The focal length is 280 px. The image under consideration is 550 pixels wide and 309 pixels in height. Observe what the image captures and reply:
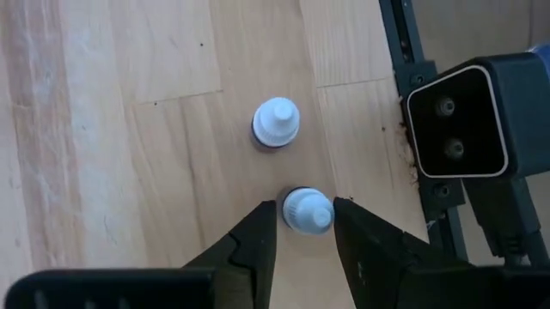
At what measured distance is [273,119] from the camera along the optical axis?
0.093m

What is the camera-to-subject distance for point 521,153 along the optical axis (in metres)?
0.095

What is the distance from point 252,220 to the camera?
0.276ft

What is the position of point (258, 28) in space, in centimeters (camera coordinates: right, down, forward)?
(-0.9, -6.5, 14.0)

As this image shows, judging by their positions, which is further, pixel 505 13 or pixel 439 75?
pixel 505 13

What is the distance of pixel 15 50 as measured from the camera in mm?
124

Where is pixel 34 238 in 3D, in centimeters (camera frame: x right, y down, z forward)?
(-10.5, 3.5, 12.0)

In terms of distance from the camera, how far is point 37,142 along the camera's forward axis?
123 mm

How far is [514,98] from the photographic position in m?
0.096

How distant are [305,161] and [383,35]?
8.2 centimetres

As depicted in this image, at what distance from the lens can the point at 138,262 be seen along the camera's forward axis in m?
0.125

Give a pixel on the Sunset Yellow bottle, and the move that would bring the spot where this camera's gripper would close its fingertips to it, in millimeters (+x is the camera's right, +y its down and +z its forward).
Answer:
[275,123], offset (-11, -31, -16)

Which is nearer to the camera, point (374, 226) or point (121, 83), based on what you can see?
point (374, 226)

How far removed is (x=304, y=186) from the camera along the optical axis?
137 mm

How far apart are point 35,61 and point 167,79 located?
2.28 inches

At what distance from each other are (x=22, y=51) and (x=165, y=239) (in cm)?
10.6

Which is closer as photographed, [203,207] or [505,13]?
[203,207]

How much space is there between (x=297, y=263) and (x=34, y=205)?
0.397 feet
